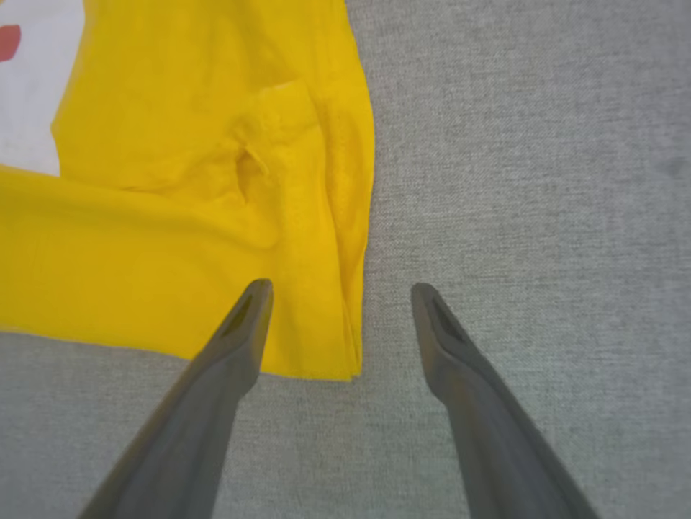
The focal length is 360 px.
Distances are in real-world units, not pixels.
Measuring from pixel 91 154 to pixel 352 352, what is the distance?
0.140 meters

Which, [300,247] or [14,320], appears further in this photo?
[14,320]

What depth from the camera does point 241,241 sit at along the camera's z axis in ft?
0.428

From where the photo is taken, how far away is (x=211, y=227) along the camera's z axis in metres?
0.132

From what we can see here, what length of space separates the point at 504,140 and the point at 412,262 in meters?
0.052

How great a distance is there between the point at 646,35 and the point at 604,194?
58mm

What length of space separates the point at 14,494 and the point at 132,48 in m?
0.224

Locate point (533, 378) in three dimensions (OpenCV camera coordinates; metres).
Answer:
(0.063, 0.040, 0.122)

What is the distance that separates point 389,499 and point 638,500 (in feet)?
0.273

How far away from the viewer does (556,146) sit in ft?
0.400

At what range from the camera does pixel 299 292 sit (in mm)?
119

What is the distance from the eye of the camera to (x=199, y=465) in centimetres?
6.1

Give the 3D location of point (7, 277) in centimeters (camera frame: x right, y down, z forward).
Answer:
(-15.3, 0.8, 14.9)

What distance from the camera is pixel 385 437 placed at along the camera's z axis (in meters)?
0.129

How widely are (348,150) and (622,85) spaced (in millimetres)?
95

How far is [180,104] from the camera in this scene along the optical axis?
14.3cm

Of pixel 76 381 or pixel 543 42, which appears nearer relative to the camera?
pixel 543 42

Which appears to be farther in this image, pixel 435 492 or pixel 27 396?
pixel 27 396

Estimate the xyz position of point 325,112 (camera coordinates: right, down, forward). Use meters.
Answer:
(-0.007, -0.052, 0.124)

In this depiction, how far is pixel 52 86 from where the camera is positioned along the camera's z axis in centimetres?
15.7

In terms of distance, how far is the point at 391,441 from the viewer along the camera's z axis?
129 millimetres
